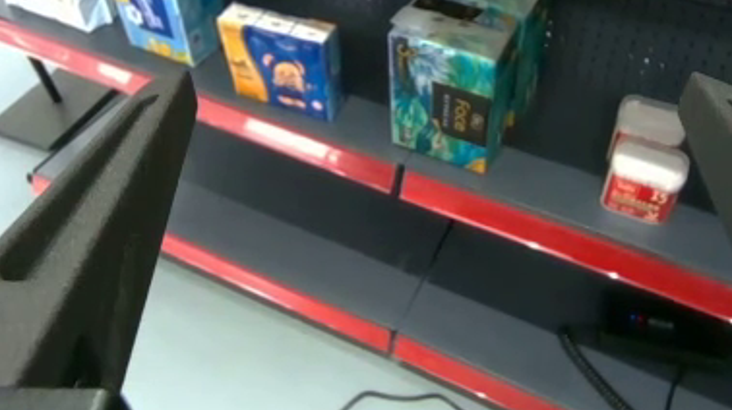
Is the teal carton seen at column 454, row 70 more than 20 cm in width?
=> nope
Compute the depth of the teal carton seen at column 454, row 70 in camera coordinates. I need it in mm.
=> 702 mm
